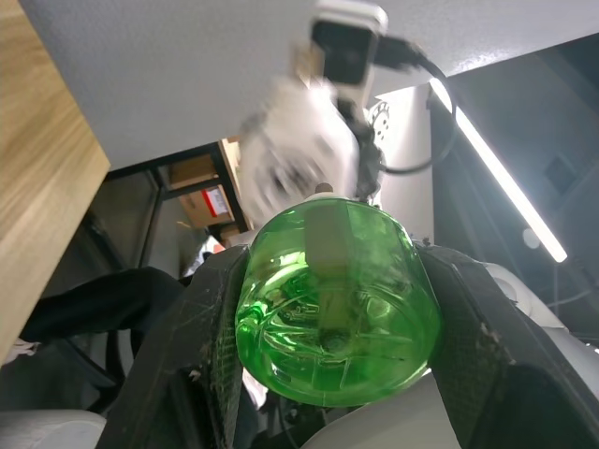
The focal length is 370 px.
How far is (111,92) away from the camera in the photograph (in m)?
0.671

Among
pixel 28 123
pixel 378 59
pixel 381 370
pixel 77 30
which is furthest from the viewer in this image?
pixel 77 30

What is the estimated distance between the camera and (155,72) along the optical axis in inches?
25.96

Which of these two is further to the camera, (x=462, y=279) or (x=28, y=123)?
(x=28, y=123)

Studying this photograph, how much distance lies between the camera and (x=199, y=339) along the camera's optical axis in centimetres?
6.4

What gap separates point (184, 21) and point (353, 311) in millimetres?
660

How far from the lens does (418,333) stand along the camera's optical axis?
0.076 meters

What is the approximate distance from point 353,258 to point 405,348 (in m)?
0.023

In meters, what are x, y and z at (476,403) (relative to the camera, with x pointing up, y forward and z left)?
(-0.032, 0.065, -0.032)

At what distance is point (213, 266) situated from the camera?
8.4 centimetres

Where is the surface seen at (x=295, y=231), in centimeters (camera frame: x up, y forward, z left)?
(-0.2, 8.7, 0.1)

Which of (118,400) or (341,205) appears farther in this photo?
(341,205)

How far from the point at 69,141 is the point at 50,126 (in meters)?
0.031

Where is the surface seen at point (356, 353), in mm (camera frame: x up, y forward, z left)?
(-28, 80, -12)

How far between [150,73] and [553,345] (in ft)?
2.398

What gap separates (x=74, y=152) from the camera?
0.443 meters

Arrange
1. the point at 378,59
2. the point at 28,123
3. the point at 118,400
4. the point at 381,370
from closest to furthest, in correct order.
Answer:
the point at 118,400 → the point at 381,370 → the point at 378,59 → the point at 28,123

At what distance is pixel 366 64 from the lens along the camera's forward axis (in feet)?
0.729

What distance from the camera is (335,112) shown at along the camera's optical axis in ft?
0.518

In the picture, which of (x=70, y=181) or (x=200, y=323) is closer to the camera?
(x=200, y=323)

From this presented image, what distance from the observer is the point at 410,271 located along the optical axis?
3.06 inches

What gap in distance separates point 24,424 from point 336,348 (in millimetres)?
325
